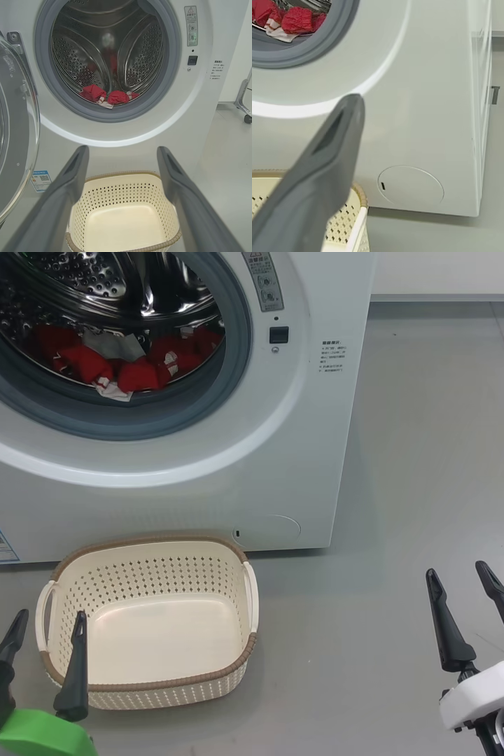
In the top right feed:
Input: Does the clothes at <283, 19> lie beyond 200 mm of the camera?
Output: yes
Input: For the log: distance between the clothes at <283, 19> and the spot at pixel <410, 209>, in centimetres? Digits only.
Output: 34.2
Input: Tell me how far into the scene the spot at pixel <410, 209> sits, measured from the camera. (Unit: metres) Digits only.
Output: 0.591
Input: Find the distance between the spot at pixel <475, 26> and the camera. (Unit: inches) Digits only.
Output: 15.2
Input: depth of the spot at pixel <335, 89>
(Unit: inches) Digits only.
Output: 19.4
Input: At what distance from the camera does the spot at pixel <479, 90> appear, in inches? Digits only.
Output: 18.9
